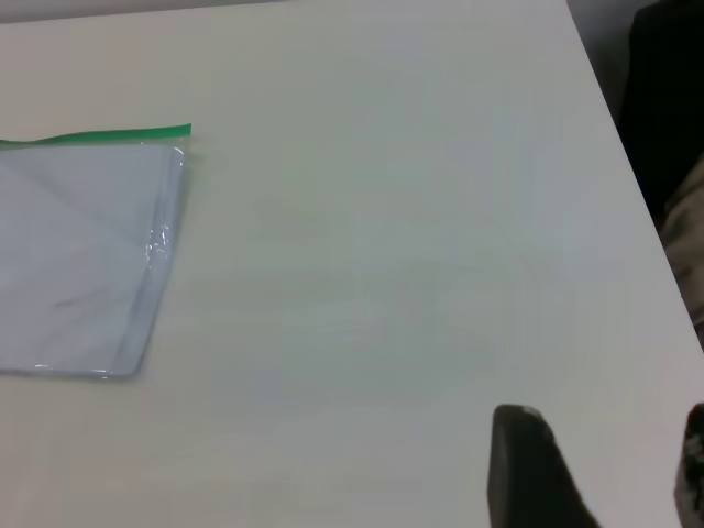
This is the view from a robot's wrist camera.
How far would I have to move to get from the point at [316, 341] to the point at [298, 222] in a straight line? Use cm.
Approximately 11.3 centimetres.
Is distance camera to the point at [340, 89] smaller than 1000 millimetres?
yes
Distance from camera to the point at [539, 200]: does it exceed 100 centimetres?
no
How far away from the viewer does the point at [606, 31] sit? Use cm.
It's about 84.0 centimetres away.
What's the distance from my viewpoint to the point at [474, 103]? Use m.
It's roughly 0.632 metres from the lens.
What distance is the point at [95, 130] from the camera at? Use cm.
That's 64.1 centimetres.
